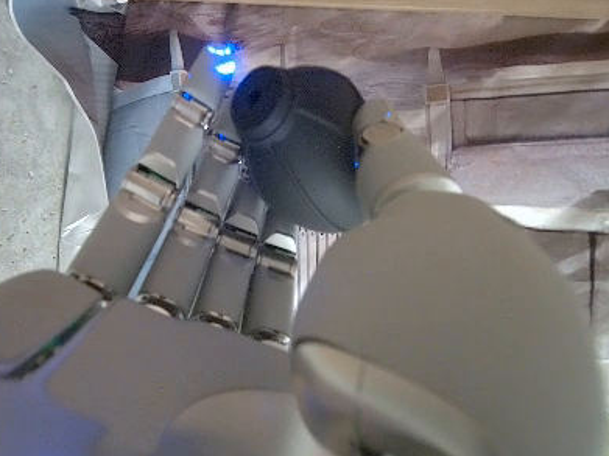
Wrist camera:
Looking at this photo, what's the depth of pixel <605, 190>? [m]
Along the camera's viewing axis, pixel <605, 190> is 0.516 m out.
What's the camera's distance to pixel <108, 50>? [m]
The range from the camera to pixel <108, 50> is 0.507 m.
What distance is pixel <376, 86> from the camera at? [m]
The camera's distance to pixel <376, 86> comes out to 0.475 m.
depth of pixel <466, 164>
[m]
The estimated depth of pixel <466, 164> from the camera is 0.468 m.
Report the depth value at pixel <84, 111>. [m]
Pixel <84, 111> sits 0.426 m from the camera.
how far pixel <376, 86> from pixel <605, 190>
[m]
The straight-line distance between pixel <376, 86> and pixel <605, 190> is 0.313 m.
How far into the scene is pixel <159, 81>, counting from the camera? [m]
In this image, the depth of pixel <159, 81> is roughly 0.486 m.
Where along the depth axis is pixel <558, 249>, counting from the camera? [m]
The distance from the camera to pixel <558, 249> is 0.519 m.
